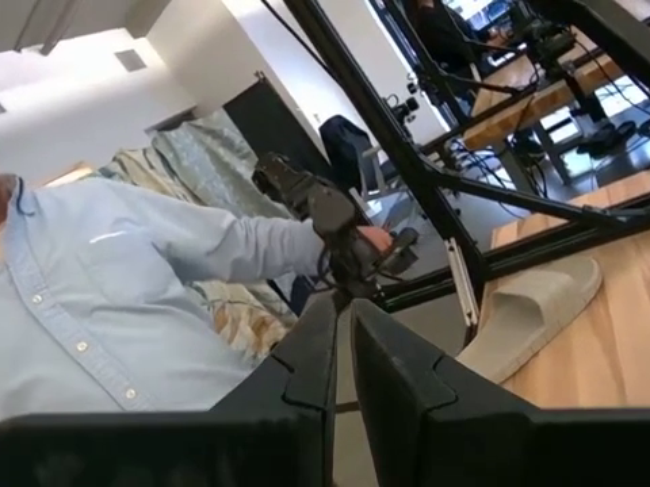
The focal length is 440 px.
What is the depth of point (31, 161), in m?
3.129
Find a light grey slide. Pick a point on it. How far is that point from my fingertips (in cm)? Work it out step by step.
Where the fingertips would meet: pixel (353, 315), depth ≈ 10.9 cm
Light grey slide: pixel (543, 299), depth ≈ 56.7 cm
Forward = object depth − fingertip depth = 56.7 − 10.9 = 45.8 cm
Right of the fingertips ≈ 29.1 cm
Down from the fingertips ≈ 5.9 cm
Distance = √(forward² + right² + down²) = √(45.8² + 29.1² + 5.9²) = 54.6 cm
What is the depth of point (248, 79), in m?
3.747
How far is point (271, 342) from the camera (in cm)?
291.1
